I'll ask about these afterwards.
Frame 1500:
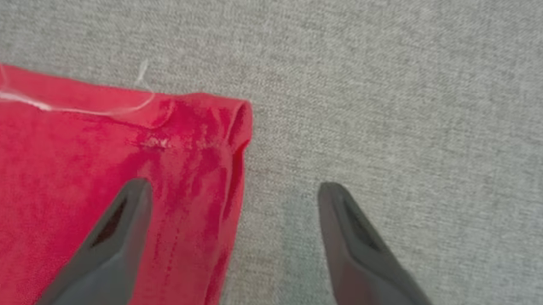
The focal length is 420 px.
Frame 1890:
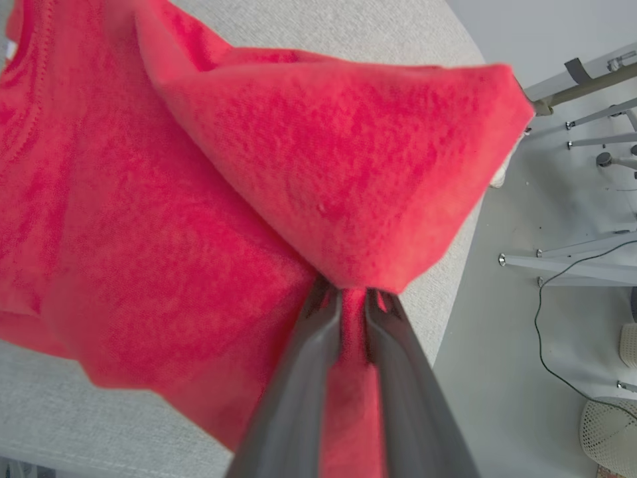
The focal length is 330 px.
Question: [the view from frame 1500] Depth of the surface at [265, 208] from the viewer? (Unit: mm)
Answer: approx. 137 millimetres

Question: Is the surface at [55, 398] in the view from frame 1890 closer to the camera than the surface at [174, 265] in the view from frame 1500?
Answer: no

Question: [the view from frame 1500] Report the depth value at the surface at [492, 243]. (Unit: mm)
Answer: approx. 151 millimetres

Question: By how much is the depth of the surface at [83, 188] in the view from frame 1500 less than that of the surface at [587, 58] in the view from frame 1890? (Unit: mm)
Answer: 329 millimetres

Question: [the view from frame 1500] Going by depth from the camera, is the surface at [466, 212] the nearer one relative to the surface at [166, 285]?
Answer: no

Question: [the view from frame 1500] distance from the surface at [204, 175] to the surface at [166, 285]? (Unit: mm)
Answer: approx. 37 millimetres

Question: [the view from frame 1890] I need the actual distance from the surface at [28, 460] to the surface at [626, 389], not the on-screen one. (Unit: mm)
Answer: approx. 2307 millimetres

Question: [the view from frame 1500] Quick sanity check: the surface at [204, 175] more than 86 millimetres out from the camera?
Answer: yes

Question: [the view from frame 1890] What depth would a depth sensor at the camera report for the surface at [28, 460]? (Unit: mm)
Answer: approx. 158 millimetres

